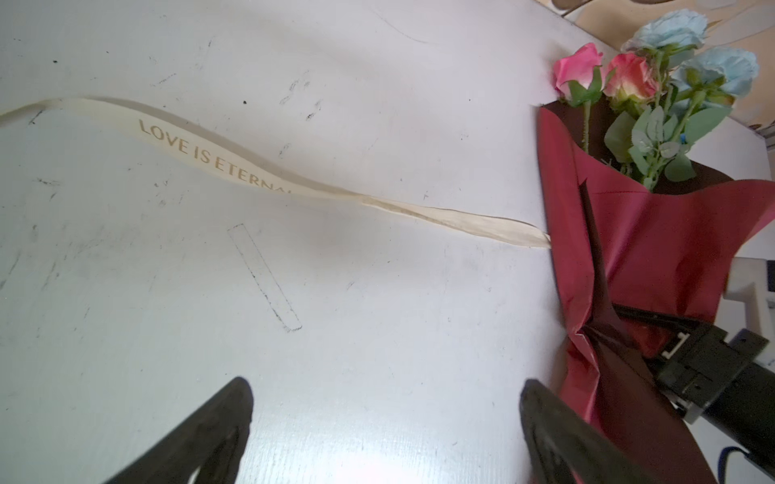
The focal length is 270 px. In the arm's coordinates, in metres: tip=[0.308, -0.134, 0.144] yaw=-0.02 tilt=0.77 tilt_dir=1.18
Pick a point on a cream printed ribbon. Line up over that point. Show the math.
Cream printed ribbon: pixel (138, 119)
Going straight down, the gripper lands at: (328, 349)
Gap right in the picture ≈ -0.149 m
Gap up in the picture ≈ 0.161 m
Picture right, in the arm's axes = (cos(yaw), sin(yaw)) = (cos(-0.02), sin(-0.02)) = (1.000, -0.020)
Picture up, in the arm's axes = (-sin(yaw), cos(yaw)) = (0.020, 1.000)
Move = gap right × picture right + gap up × picture up = -0.149 × (1.000, -0.020) + 0.161 × (0.020, 1.000) = (-0.146, 0.164) m
Target = tip + move = (0.308, -0.134) + (-0.146, 0.164) = (0.162, 0.030) m
Length of the move = √((-0.146)² + 0.164²) = 0.220 m
Lined up already (within 0.02 m)? 0.220 ≥ 0.02, so no
